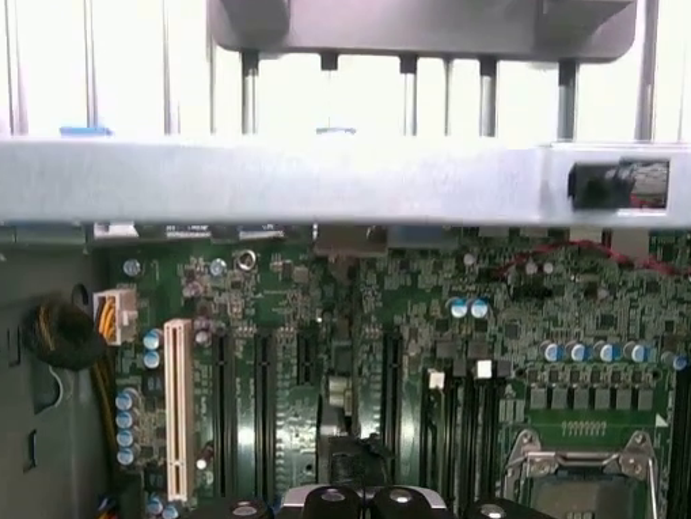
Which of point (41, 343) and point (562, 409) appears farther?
point (562, 409)

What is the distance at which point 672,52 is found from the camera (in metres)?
0.28

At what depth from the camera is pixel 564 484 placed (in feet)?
0.85

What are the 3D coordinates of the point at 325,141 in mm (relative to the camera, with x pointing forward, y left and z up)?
(105, 4, 23)

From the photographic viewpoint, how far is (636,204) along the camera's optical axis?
0.11 metres

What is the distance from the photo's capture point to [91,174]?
0.10 metres

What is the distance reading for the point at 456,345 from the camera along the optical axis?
0.26 m

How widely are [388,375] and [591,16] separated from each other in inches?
7.32

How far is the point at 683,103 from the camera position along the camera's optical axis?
0.28m

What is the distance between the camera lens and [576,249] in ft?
0.84

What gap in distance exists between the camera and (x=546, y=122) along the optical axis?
27.5 centimetres

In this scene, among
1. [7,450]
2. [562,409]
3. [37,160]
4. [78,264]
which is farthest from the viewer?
[562,409]

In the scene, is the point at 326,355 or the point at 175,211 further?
the point at 326,355

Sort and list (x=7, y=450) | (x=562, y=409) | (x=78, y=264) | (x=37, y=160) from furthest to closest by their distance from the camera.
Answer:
1. (x=562, y=409)
2. (x=78, y=264)
3. (x=7, y=450)
4. (x=37, y=160)

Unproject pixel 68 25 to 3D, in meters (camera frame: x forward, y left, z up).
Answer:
(0.266, 0.138, 0.117)

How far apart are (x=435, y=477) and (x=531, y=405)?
0.06 metres

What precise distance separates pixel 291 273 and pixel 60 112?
14.4cm

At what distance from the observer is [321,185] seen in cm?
10.5

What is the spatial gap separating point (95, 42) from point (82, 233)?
0.17m

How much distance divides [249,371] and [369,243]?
0.14m

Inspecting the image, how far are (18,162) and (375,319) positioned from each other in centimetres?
18.0

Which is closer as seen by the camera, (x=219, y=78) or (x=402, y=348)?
(x=402, y=348)

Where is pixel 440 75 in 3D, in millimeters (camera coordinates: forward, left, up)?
(274, -48, 92)
